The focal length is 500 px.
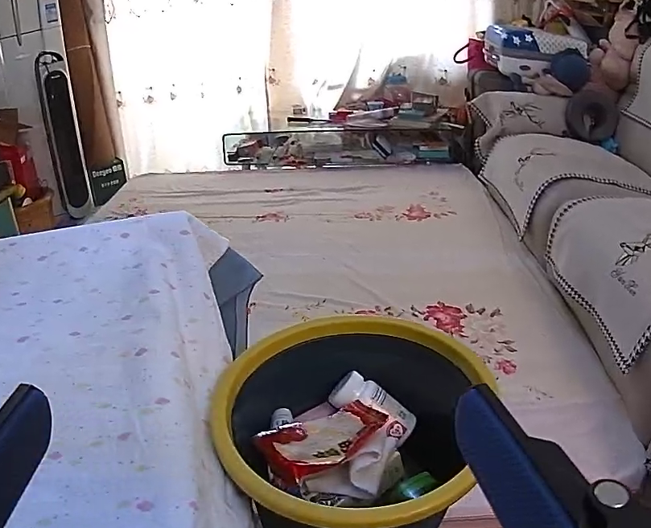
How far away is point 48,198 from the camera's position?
2.272 m

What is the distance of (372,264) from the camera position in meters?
1.586

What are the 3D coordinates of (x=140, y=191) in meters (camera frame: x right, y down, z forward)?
(-0.934, -0.370, 2.372)

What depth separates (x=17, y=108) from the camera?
216.8cm

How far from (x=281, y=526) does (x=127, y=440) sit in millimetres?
145

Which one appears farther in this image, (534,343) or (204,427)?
(534,343)

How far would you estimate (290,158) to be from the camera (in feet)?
8.528

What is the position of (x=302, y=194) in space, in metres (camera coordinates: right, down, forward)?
(-0.097, -0.305, 2.174)

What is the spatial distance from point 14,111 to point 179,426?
2.494 meters

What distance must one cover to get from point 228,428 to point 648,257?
1004 mm

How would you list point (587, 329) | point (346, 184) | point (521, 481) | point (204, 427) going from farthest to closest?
point (346, 184) > point (587, 329) > point (204, 427) > point (521, 481)

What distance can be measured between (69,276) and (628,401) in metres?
1.058

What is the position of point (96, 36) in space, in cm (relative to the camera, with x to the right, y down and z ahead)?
(-134.6, -139.3, 254.0)

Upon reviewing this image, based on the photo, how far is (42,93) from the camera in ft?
6.917

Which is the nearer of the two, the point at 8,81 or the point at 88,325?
the point at 88,325

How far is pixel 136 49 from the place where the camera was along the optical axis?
2603 millimetres

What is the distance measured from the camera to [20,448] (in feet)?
0.269

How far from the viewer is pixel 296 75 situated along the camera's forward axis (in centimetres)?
274.0

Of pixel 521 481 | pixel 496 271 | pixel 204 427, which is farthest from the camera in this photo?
pixel 496 271

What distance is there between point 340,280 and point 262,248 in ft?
1.144

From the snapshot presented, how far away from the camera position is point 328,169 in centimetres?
250.7

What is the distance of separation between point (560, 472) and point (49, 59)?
2.686 meters
